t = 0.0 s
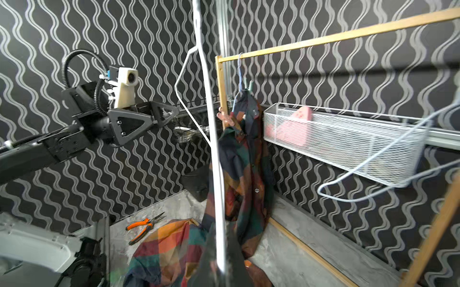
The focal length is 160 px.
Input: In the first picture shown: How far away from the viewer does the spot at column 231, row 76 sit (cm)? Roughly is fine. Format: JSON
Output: {"result_cm": 90}
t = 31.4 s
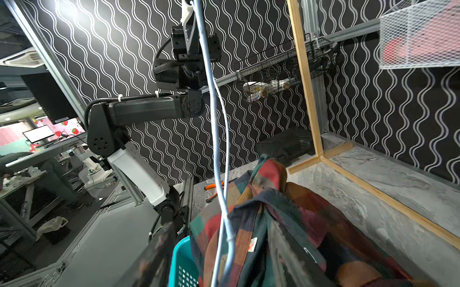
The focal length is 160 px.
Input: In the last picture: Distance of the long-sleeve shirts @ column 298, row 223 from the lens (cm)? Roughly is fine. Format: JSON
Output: {"result_cm": 22}
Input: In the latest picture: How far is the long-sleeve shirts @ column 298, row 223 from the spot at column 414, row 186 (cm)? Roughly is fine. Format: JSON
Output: {"result_cm": 45}
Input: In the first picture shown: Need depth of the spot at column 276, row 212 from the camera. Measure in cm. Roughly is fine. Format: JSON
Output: {"result_cm": 70}
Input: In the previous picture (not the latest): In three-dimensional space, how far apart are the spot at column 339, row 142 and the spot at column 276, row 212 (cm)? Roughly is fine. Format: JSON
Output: {"result_cm": 39}
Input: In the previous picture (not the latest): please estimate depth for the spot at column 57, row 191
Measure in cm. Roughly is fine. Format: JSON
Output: {"result_cm": 64}
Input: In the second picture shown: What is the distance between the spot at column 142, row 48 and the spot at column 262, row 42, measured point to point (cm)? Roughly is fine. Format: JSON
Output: {"result_cm": 49}
